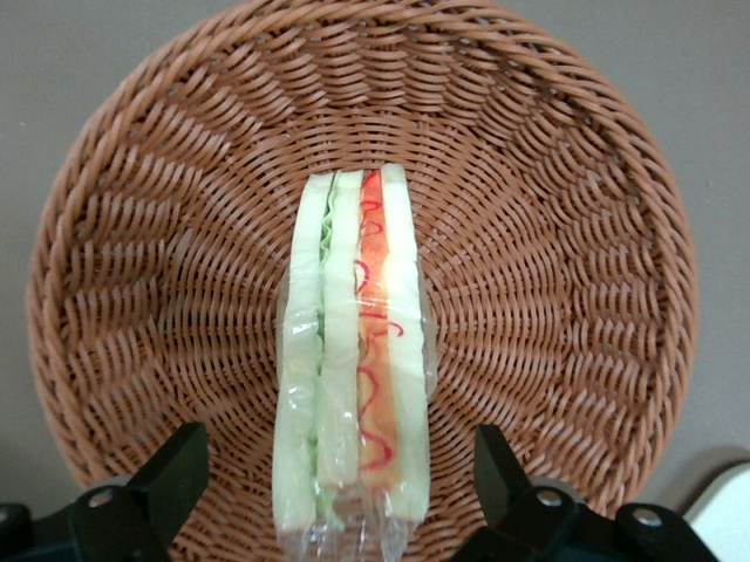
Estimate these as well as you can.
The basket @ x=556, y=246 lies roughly 6.0 in from the fingertips.
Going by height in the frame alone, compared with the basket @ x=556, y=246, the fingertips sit lower.
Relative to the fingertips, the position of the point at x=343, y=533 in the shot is lower.
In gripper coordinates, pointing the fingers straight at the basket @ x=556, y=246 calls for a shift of 4.2 in to the right and 2.4 in up.
